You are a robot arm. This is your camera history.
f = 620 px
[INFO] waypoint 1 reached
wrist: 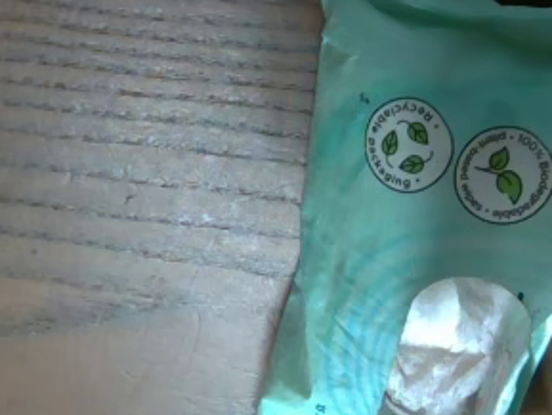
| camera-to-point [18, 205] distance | 5.3 in |
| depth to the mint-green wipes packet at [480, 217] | 3.8 in |
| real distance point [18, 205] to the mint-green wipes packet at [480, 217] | 3.8 in |
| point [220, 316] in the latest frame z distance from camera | 5.8 in |
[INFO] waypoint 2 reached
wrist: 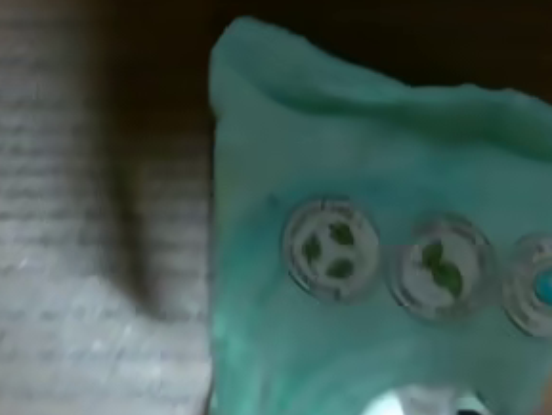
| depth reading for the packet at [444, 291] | 3.3 in |
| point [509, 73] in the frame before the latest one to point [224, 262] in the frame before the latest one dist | 2.8 in |
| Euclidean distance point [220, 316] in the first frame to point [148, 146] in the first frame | 1.8 in |
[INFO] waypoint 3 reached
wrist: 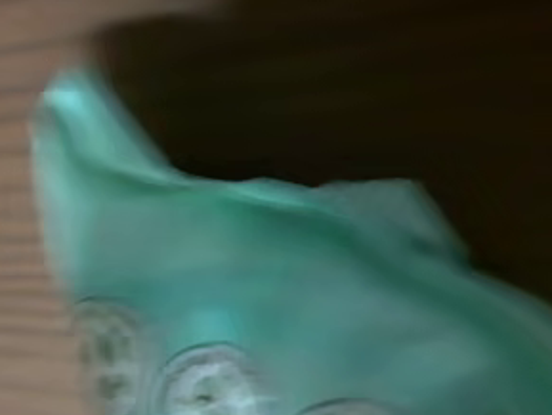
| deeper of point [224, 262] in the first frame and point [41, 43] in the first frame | point [224, 262] in the first frame |
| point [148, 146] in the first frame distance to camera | 5.0 in |
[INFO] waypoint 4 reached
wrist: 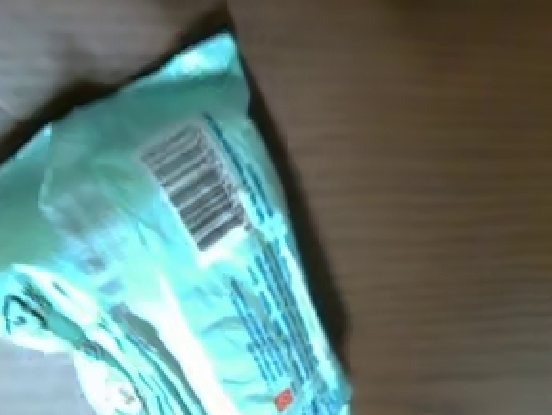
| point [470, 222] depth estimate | 7.0 in |
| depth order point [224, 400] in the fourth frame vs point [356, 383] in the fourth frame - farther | point [356, 383] in the fourth frame |
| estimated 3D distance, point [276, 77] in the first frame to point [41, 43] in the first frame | 1.7 in |
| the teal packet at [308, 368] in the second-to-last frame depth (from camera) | 3.1 in |
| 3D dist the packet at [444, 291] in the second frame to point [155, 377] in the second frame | 2.3 in |
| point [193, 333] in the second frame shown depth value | 4.5 in |
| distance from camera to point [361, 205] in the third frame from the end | 3.4 in |
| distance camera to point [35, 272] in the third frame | 4.3 in |
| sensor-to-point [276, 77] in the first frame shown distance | 4.6 in |
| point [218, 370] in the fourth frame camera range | 5.6 in |
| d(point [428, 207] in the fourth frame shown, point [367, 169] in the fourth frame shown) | 0.9 in |
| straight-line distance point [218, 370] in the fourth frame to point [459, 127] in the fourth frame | 3.4 in |
